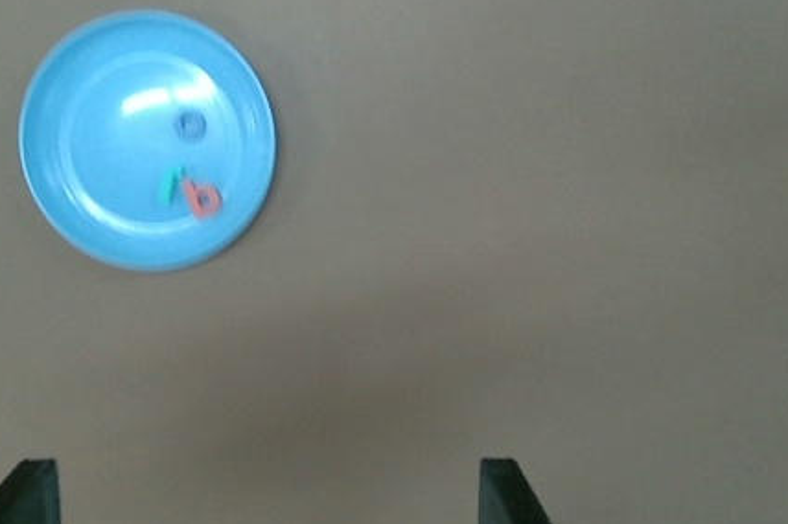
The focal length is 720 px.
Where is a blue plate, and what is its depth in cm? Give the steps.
Location: (146, 114)
Opposite edges: (147, 11), (147, 269)
Size in pixels = 269 - 11 = 258 px
True size: about 20.0 cm
Depth = focal length * true size / size in pixels = 720 * 20.0 / 258 = 55.8 cm
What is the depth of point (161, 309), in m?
0.586
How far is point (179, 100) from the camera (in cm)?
56.7
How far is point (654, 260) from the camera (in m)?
0.593
